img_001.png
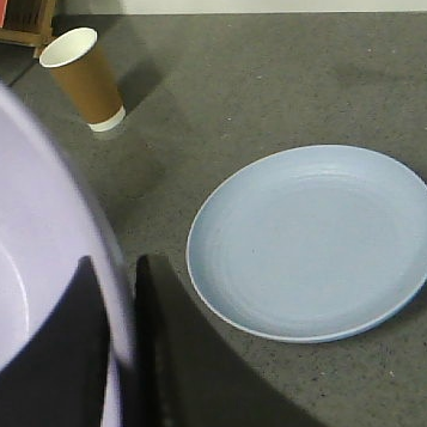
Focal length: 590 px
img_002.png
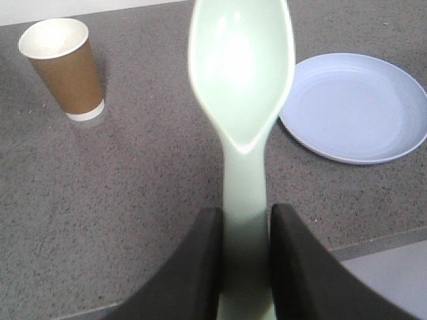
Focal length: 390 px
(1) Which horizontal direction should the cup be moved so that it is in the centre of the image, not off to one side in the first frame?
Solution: Right
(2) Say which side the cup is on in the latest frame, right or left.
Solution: Left
